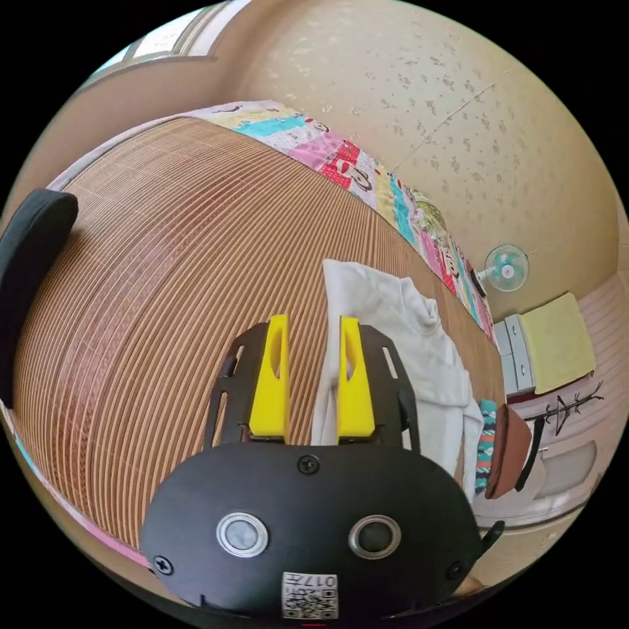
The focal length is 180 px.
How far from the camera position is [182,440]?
152mm

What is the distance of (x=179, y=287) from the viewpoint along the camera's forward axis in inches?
8.24

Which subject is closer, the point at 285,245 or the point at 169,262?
the point at 169,262

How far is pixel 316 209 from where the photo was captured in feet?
1.311

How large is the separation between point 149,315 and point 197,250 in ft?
0.393

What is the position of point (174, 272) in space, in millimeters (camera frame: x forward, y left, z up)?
(210, 200, 68)

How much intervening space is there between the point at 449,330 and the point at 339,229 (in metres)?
0.520

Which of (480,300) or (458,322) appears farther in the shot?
(480,300)

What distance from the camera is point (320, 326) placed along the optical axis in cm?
29.4

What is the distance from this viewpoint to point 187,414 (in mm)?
167

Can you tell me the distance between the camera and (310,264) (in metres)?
0.330

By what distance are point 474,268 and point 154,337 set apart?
83.50 inches

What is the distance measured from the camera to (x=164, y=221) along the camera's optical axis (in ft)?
0.718

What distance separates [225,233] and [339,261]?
0.728 feet

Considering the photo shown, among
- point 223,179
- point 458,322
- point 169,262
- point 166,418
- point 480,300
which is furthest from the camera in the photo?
point 480,300

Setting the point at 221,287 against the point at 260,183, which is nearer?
the point at 221,287

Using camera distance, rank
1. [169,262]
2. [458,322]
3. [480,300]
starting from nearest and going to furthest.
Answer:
[169,262], [458,322], [480,300]

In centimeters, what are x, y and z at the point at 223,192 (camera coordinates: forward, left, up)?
(29.4, 18.9, 26.1)

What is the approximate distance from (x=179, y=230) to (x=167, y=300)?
0.412ft

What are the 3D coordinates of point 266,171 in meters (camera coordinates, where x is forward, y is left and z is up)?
(0.372, 0.129, 0.383)

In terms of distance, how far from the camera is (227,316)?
230 millimetres

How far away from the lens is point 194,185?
0.873 ft

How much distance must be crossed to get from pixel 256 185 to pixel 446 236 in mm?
1137
